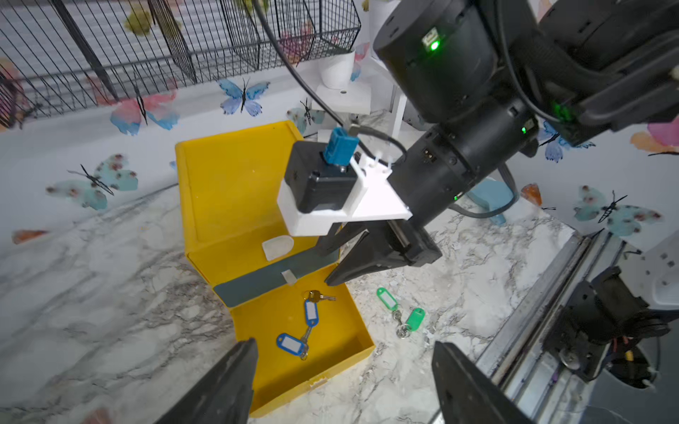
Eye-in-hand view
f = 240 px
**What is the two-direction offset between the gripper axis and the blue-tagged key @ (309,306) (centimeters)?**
left 6.0 centimeters and down 24.6 centimeters

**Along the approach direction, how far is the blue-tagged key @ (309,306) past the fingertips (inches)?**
10.0 inches

